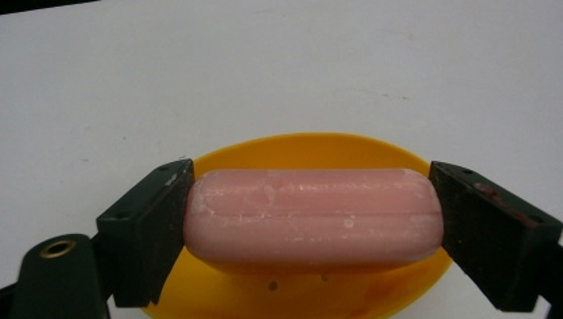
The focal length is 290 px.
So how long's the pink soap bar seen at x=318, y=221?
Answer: 7.1 cm
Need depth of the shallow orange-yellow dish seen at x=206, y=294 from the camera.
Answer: 13.4 cm
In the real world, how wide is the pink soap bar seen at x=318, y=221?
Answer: 2.8 cm
